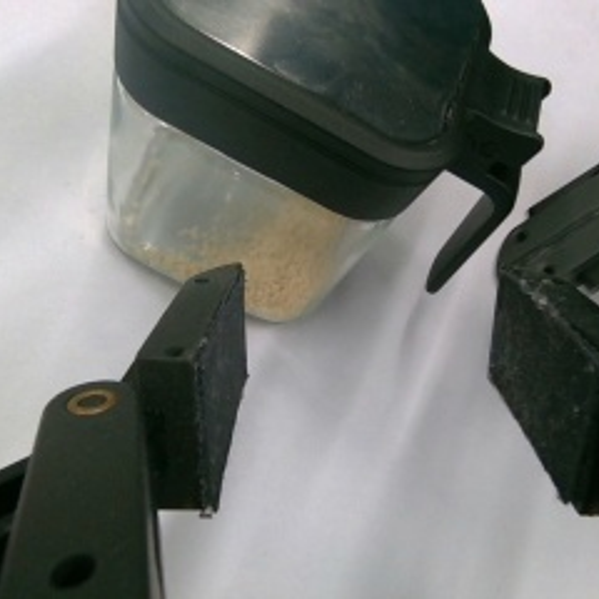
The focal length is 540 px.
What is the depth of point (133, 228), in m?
0.152
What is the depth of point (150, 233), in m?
0.151
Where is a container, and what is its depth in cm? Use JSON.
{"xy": [300, 106], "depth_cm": 9.9}
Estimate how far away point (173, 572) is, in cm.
13.8
